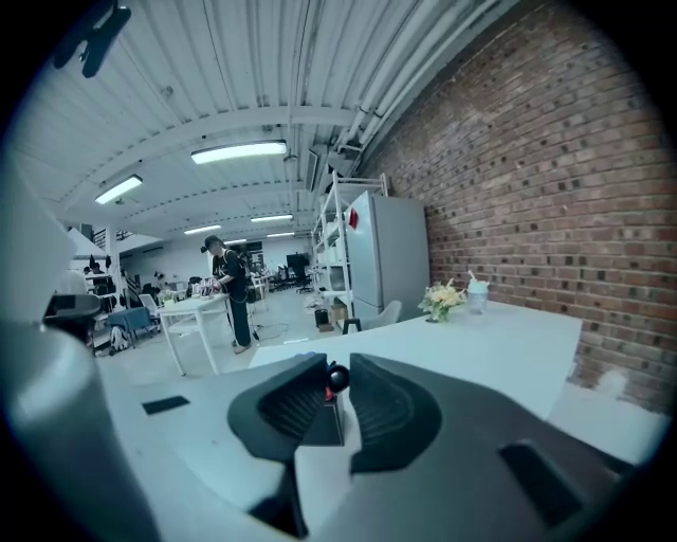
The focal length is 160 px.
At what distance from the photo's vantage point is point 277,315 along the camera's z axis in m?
3.273

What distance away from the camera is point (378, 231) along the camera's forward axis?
1101 millimetres

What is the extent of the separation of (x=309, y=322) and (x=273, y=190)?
2929mm

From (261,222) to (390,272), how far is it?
4.188 m

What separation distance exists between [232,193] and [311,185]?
5.939 ft

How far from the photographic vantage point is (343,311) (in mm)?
2263

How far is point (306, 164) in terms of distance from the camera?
2675 mm

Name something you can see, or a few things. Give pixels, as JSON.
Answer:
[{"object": "holder", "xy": [323, 421]}]

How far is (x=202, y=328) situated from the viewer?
123.9cm

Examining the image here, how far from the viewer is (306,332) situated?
2.373 m

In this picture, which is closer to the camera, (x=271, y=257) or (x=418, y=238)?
(x=418, y=238)

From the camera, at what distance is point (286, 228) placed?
14.228 ft

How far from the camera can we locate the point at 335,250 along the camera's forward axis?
2.129 m

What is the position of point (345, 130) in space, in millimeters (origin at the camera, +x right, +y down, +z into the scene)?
(80, -1837, 1648)

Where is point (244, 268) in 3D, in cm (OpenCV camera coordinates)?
(-125.7, -6.8, 194.5)

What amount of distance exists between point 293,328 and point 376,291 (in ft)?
6.400

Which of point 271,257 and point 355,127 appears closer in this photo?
point 355,127
